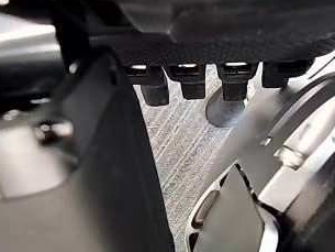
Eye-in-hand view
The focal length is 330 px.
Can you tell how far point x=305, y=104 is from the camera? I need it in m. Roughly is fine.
Approximately 0.13m.

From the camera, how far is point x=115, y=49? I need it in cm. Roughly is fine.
Approximately 8cm.

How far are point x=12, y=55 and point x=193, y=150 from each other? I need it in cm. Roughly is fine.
Approximately 61cm.

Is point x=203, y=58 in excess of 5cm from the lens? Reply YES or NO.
YES.

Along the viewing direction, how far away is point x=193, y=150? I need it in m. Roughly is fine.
Approximately 0.65m.

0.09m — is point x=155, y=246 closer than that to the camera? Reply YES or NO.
YES.

